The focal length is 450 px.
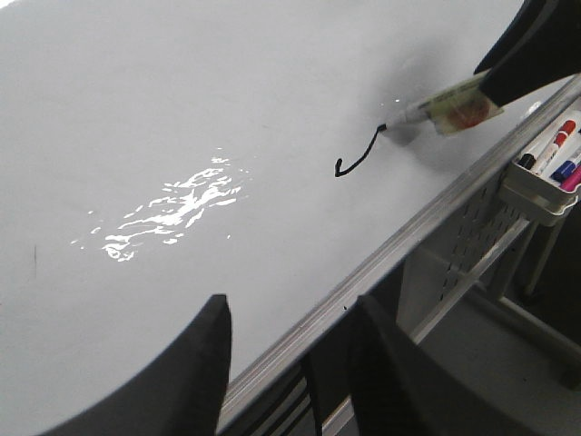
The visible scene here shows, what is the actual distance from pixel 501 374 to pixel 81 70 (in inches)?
45.18

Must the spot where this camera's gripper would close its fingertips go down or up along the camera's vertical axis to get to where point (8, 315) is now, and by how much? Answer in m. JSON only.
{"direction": "down", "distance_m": 0.023}

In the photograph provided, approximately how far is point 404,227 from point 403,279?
181 mm

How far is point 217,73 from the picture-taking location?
0.278m

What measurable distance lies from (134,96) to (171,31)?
0.149ft

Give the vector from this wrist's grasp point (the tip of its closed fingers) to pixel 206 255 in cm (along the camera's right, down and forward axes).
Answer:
(-5.1, 0.1, 15.5)

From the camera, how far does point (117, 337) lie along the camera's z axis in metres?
0.246

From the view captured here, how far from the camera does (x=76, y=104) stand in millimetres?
239

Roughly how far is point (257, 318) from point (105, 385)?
92mm

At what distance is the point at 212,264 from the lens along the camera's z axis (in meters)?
0.273

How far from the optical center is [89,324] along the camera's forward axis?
0.784 feet

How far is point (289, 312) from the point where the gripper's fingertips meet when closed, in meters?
0.184

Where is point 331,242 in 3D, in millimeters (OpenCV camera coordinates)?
(29, 30, 314)

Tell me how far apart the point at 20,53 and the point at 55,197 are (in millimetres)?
74

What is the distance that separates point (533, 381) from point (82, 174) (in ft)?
3.793

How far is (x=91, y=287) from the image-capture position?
24.0 cm

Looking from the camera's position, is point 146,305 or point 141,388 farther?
point 146,305

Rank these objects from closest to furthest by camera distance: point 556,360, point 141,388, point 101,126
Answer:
1. point 141,388
2. point 101,126
3. point 556,360

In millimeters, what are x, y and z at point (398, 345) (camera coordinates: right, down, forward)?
(21, 28, 87)

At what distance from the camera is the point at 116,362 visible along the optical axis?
24.5 centimetres

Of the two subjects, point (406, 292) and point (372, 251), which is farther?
point (406, 292)

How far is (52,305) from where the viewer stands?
231mm

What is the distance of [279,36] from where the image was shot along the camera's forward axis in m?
0.299

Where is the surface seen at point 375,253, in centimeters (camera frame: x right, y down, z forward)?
(6.2, 4.0, 33.1)

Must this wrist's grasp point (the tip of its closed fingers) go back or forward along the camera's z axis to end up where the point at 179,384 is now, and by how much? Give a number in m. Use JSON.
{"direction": "back", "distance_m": 0.044}

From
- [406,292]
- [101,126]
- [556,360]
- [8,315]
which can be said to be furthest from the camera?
[556,360]

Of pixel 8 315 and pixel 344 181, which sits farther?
pixel 344 181
